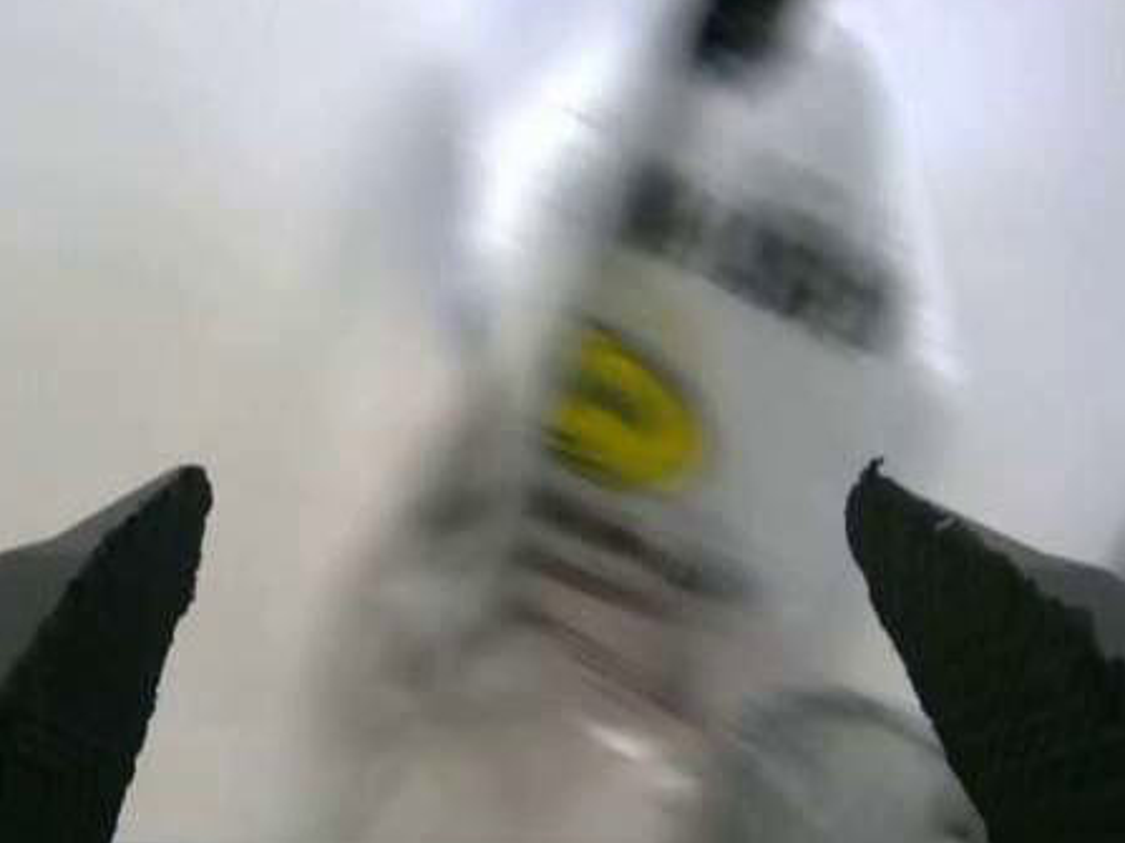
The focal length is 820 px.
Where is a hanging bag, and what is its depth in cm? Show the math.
Pixel: (665, 418)
Edges: (412, 356), (941, 404)
Apparent span = sqrt((941 - 412)**2 + (404 - 356)**2) = 531 px
Physical span ~ 27.3 cm
Depth = focal length * physical span / apparent span = 820 * 27.3 / 531 = 42.2 cm
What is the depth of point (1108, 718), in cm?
8.1
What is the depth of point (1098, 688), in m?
0.082
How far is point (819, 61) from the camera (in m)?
0.383
